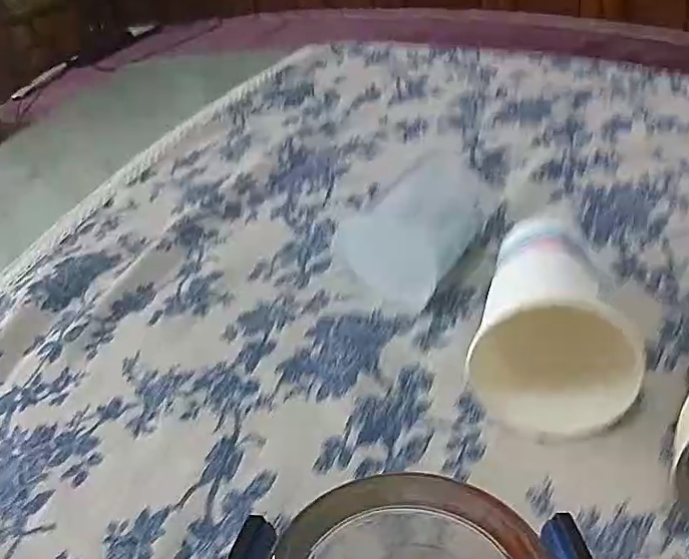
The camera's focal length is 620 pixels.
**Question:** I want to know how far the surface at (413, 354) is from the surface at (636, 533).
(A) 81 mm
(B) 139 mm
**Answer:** B

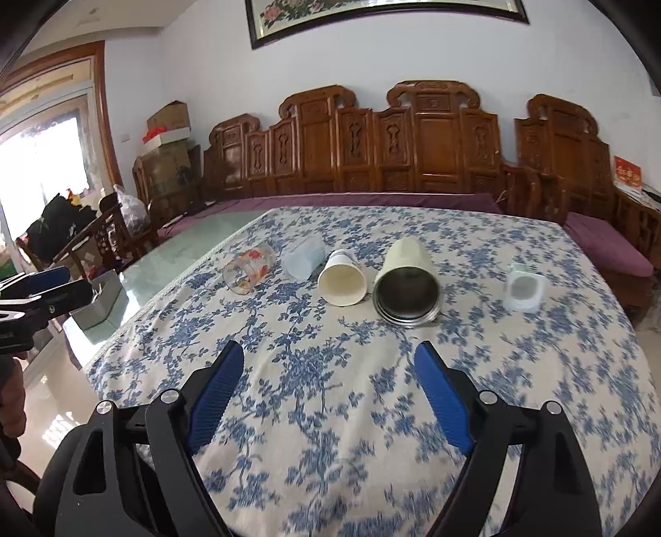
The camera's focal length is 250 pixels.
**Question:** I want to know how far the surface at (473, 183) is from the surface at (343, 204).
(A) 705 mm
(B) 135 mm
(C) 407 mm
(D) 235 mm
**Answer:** A

